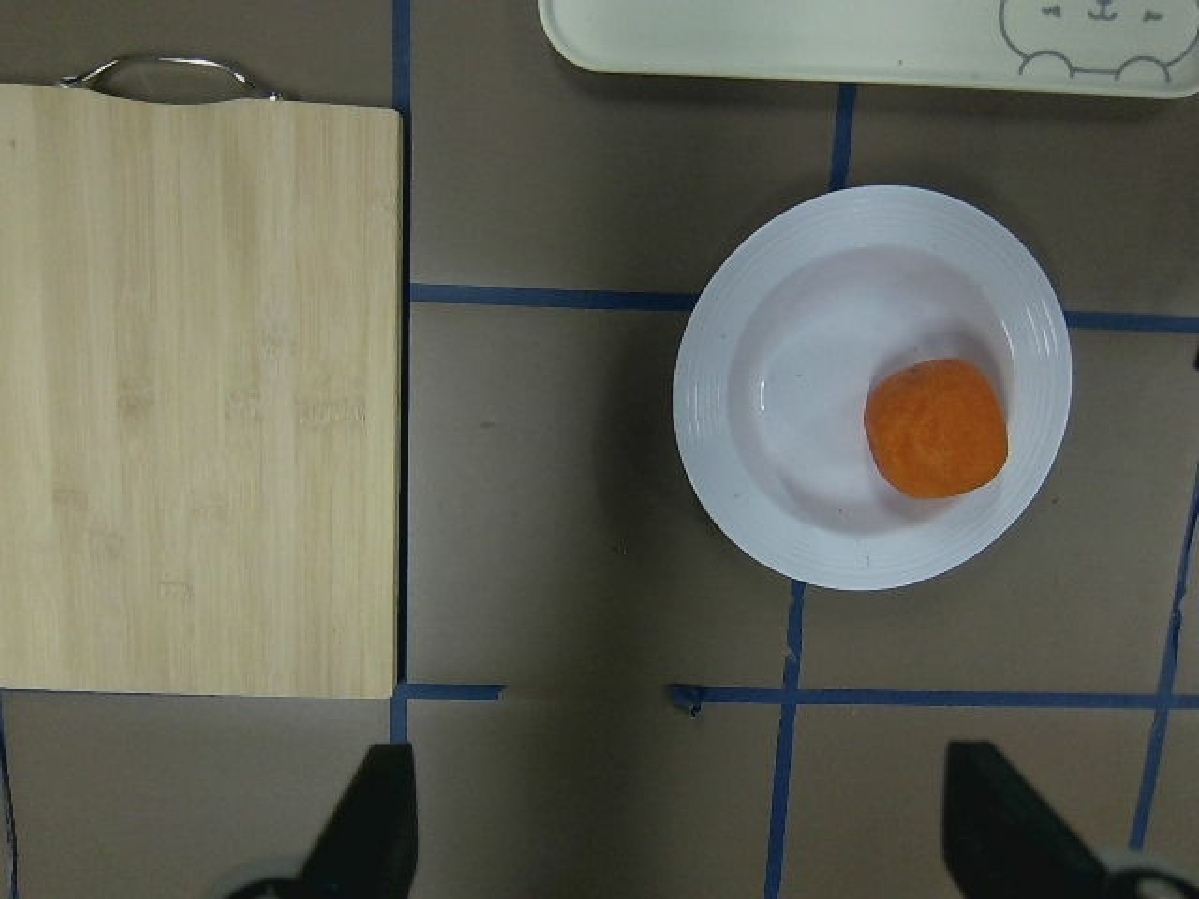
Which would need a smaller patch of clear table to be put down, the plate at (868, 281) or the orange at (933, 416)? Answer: The orange
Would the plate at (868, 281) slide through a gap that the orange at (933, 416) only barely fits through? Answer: No
